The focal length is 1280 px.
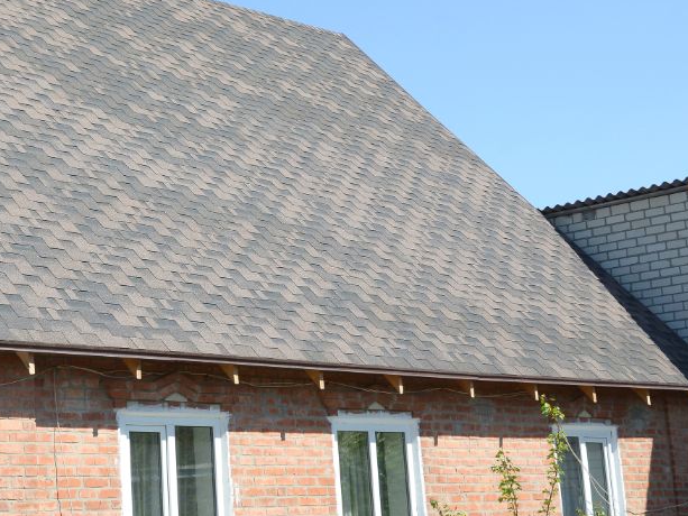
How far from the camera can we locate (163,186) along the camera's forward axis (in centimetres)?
1400

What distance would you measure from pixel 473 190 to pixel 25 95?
23.7 ft

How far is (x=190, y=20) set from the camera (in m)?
18.9

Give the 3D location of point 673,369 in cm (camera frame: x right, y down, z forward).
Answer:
(433, 146, 1674)

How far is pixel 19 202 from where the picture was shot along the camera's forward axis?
12.0 m

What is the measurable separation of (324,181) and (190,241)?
3.57 meters

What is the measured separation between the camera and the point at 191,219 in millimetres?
13650

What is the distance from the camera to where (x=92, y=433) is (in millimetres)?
10952

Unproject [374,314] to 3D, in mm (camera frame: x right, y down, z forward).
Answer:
(326, 610, 13771)

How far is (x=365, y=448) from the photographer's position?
1337 cm

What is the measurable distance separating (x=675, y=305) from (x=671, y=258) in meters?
0.71

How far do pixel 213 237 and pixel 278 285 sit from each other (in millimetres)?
908

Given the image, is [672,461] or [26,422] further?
[672,461]

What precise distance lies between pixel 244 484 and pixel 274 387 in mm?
1025

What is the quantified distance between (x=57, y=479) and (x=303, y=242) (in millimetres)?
4775

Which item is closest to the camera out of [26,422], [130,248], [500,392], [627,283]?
[26,422]

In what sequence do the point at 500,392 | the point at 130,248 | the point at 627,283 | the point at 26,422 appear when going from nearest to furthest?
1. the point at 26,422
2. the point at 130,248
3. the point at 500,392
4. the point at 627,283

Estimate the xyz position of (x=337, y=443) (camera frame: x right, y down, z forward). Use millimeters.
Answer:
(-69, 1892, 13040)

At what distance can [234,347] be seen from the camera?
11675 millimetres

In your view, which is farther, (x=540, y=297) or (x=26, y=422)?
(x=540, y=297)

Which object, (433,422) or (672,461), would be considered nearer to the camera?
(433,422)

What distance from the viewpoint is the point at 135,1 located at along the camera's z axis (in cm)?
1845

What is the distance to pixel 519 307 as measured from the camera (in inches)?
627
